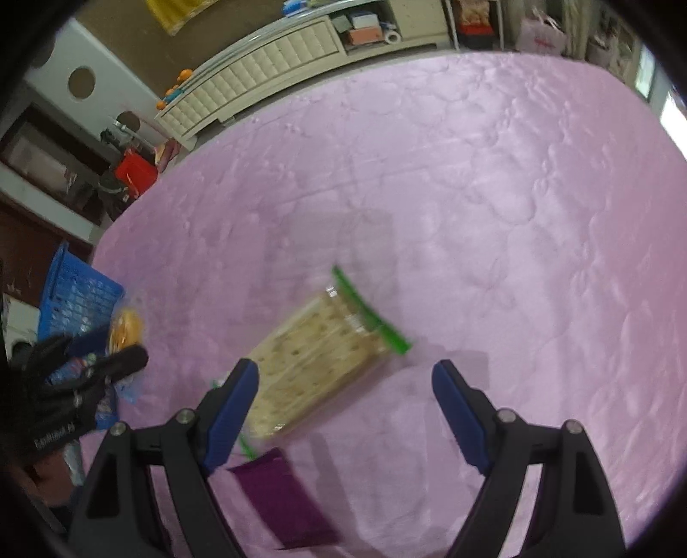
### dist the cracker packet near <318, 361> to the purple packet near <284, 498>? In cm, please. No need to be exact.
Roughly 10 cm.

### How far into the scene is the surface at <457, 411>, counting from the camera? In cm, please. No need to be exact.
Its depth is about 8 cm.

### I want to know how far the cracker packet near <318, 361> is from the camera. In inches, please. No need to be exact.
Somewhere near 6 in.

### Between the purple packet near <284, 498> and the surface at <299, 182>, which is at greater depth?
The farther one is the surface at <299, 182>.

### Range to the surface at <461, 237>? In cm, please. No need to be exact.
15 cm or so.

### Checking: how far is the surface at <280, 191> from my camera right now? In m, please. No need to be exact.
Close to 0.22 m.

